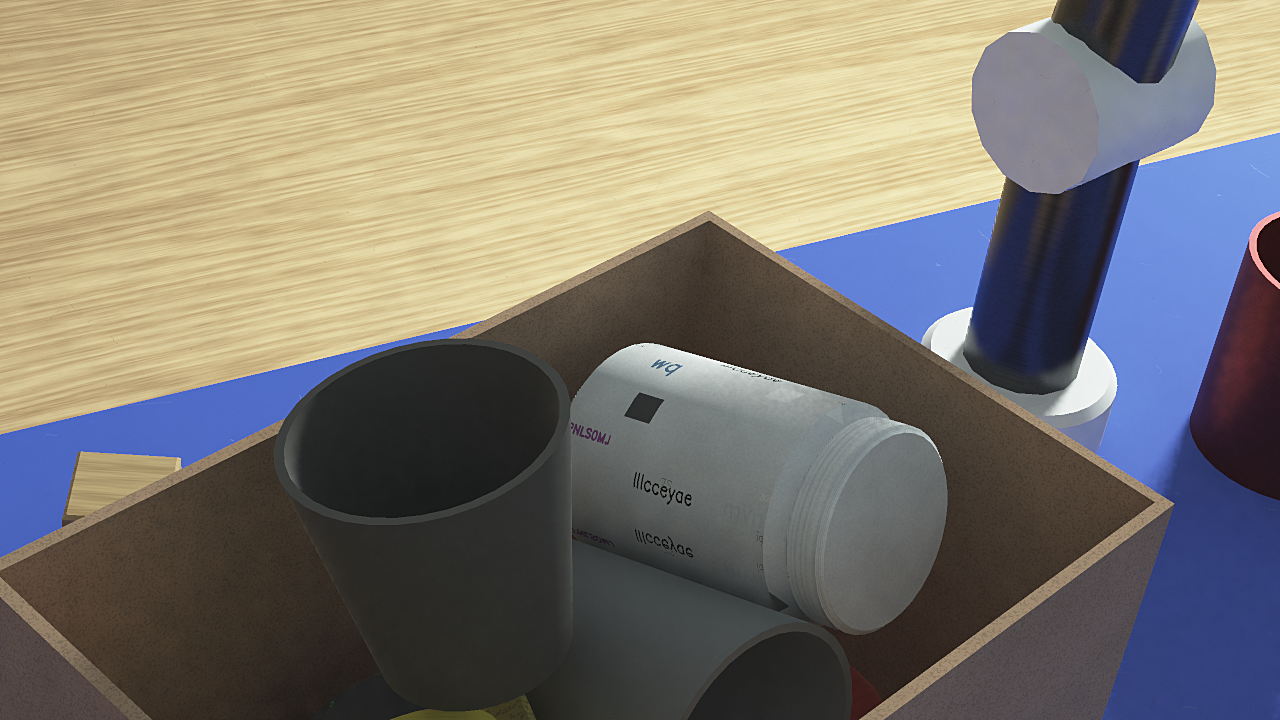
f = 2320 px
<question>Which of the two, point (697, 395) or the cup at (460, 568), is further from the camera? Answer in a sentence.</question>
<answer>Between the cup at (460, 568) and point (697, 395), the one that lies farther from the camera is point (697, 395).</answer>
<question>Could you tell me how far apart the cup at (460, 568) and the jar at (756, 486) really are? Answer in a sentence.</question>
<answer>From the cup at (460, 568) to the jar at (756, 486) it is 11.6 centimetres.</answer>
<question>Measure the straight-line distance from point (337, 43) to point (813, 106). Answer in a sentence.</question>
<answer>The 3D distance between point (337, 43) and point (813, 106) comes to 59.3 centimetres.</answer>
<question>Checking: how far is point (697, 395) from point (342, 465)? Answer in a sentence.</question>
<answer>The segment joining point (697, 395) and point (342, 465) has a length of 12.2 centimetres.</answer>
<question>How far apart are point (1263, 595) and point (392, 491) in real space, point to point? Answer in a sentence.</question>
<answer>Point (1263, 595) and point (392, 491) are 42.1 centimetres apart.</answer>
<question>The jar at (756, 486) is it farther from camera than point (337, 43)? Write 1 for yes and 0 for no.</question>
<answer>0</answer>
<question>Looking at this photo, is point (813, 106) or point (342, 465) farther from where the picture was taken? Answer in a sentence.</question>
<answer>Of the pair point (813, 106) and point (342, 465), the one farther out is point (813, 106).</answer>
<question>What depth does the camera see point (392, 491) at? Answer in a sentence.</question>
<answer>The camera sees point (392, 491) at a depth of 70.0 centimetres.</answer>
